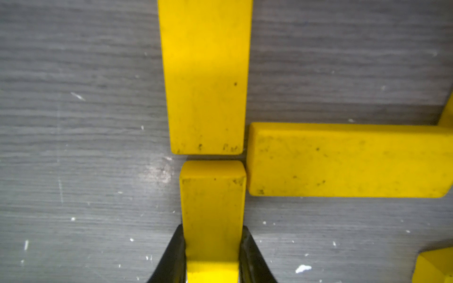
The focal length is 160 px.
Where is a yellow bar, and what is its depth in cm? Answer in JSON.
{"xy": [205, 27], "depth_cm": 5.5}
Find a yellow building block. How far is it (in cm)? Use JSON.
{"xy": [211, 181], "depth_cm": 7.0}
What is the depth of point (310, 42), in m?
0.062
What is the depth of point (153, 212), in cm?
9.2
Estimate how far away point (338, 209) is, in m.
0.091
